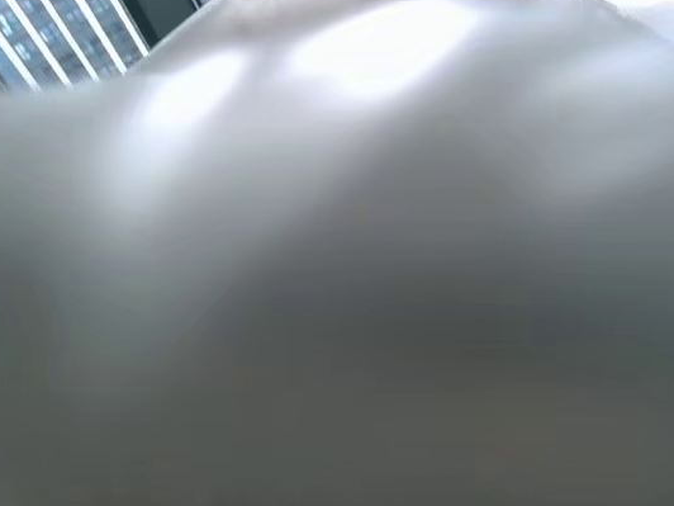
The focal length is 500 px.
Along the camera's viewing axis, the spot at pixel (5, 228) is 5.1 inches out.
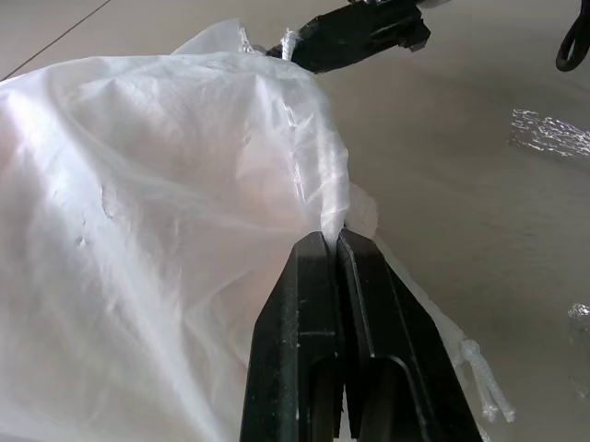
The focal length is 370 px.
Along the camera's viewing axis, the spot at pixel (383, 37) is 7.1 inches out.
